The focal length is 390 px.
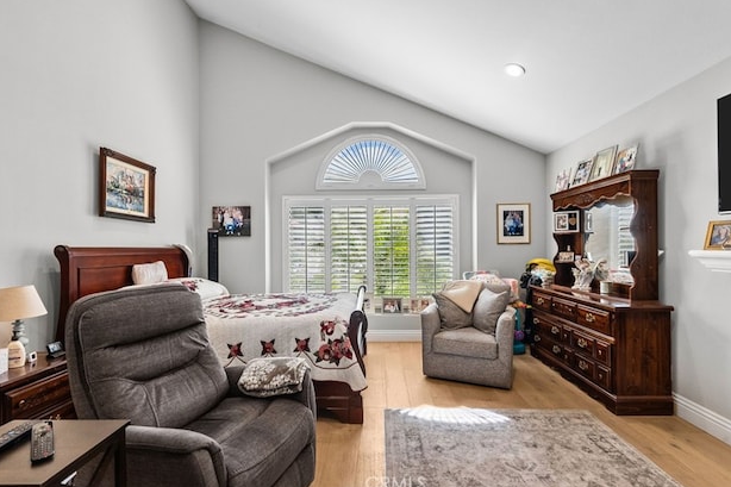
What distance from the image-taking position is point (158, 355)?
1829 millimetres

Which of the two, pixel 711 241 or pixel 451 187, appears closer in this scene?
pixel 711 241

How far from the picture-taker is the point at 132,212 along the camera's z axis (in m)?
3.63

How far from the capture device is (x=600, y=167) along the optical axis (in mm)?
3604

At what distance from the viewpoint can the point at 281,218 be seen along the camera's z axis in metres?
5.34

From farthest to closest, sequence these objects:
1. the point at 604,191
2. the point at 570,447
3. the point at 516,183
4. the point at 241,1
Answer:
the point at 516,183 > the point at 241,1 > the point at 604,191 > the point at 570,447

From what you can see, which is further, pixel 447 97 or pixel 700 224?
pixel 447 97

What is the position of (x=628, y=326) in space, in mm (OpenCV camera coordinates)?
(1966, 623, 2935)

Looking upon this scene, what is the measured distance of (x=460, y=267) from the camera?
17.3 feet

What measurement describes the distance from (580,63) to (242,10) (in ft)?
11.7

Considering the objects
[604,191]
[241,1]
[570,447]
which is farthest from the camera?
[241,1]

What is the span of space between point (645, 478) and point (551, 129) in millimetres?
3330

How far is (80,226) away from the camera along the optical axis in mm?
3012

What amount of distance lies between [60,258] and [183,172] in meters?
2.22

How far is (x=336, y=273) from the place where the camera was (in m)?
5.31

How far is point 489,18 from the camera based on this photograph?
291 centimetres

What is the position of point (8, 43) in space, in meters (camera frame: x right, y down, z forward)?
(-2.14, -1.20, 2.39)

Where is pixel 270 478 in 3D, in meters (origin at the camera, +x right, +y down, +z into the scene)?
(-0.38, 0.94, 1.59)

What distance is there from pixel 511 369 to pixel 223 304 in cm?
265

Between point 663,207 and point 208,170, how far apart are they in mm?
4848

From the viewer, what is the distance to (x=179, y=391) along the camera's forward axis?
1.83m

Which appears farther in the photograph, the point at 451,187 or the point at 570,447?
the point at 451,187

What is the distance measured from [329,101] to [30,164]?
3.32 meters
